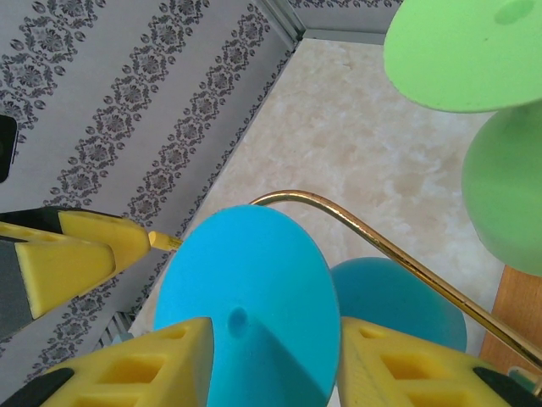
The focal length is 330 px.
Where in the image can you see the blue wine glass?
(246, 280)

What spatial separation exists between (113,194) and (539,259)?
639 millimetres

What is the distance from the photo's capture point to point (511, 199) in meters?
0.152

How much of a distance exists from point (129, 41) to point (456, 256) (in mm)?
576

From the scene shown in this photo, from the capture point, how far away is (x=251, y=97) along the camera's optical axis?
739mm

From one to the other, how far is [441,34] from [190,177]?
0.659m

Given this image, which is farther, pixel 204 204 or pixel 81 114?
pixel 204 204

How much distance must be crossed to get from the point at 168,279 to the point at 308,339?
2.44 inches

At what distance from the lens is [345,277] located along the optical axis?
17.0 centimetres

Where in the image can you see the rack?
(373, 233)

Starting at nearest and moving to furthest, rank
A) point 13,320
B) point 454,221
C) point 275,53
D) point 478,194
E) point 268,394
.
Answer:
point 268,394, point 13,320, point 478,194, point 454,221, point 275,53

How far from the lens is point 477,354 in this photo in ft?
1.108

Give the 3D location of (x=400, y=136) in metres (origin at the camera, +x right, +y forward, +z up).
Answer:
(0.183, 0.471, 0.101)

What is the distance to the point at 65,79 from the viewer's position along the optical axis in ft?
1.667

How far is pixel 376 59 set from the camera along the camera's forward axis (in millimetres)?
542

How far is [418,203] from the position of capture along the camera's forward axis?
42.5 cm

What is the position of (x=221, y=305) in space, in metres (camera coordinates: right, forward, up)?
(-0.016, 0.107, -0.032)

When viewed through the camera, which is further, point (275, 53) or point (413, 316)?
point (275, 53)

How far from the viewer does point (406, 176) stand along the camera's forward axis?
0.446 m
